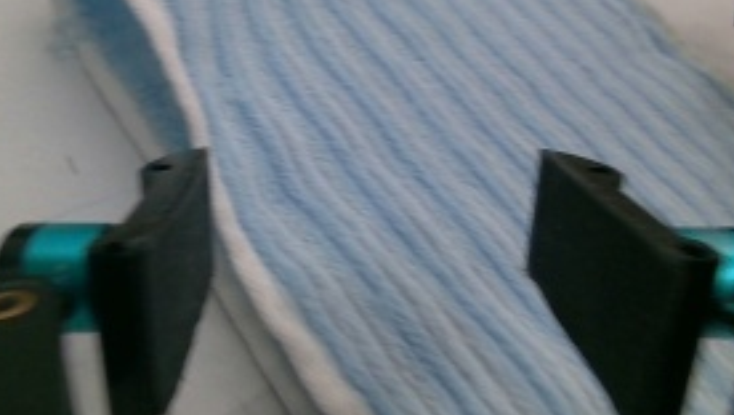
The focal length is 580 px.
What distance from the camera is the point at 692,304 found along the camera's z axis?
7.2 cm

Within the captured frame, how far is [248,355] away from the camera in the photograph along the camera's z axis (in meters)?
0.128

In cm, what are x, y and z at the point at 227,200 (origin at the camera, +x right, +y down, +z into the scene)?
(-3.6, -0.2, 14.5)

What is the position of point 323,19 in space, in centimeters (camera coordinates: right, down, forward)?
(-1.6, -6.6, 20.0)

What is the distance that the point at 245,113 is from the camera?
166 mm

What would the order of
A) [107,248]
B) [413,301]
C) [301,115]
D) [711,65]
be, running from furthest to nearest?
1. [711,65]
2. [301,115]
3. [413,301]
4. [107,248]

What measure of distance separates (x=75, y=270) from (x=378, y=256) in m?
0.096

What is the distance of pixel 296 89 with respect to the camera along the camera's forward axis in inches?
7.08

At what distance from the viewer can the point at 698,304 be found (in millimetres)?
72

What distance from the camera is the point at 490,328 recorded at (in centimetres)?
15.9

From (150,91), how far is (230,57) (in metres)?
0.033

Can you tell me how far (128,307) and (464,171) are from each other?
0.454 feet

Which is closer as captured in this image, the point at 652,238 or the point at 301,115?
the point at 652,238

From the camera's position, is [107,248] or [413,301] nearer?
[107,248]

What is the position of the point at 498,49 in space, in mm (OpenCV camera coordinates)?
(53, -65, 238)

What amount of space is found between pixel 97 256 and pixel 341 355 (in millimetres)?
81

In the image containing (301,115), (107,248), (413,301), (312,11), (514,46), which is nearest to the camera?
(107,248)

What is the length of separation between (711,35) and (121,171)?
33.9cm

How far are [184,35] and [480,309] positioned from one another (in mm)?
114

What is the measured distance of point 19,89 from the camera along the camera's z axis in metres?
0.140

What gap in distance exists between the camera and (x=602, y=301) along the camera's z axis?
8.6cm

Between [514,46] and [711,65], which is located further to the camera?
[711,65]

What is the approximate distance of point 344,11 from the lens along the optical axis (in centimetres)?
20.6
